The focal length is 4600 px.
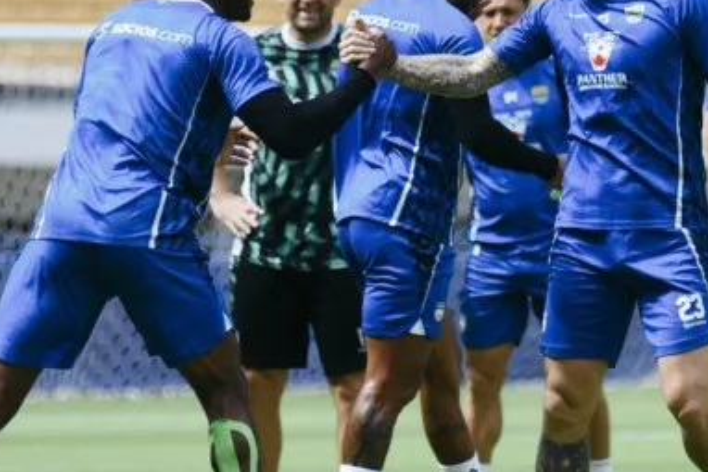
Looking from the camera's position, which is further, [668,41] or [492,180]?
[492,180]

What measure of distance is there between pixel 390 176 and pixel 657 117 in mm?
2301

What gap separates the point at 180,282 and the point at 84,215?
0.35 metres

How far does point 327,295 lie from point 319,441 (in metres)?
9.96

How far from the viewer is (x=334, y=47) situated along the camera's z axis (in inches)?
727

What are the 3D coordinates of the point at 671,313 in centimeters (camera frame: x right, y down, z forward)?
(98, 24, 1423)

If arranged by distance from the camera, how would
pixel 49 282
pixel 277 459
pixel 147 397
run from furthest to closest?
pixel 147 397
pixel 277 459
pixel 49 282

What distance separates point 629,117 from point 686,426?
98 cm

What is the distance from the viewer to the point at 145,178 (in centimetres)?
1368

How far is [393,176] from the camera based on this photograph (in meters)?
16.4

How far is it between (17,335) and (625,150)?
2.04 metres

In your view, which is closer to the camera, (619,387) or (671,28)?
(671,28)

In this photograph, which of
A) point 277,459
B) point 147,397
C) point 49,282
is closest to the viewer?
point 49,282

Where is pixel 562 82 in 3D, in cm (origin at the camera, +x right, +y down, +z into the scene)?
(67, -49, 1481)

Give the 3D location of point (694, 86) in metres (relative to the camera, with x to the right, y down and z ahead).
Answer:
(1.07, -0.47, 14.52)

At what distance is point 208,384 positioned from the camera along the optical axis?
45.5ft

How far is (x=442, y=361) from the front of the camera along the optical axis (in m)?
17.6

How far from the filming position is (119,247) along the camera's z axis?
1355cm

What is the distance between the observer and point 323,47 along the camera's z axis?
1844cm

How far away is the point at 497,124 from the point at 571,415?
1702 mm

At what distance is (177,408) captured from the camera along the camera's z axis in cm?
3322

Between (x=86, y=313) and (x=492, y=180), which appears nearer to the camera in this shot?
(x=86, y=313)

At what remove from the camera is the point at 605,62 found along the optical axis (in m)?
14.3
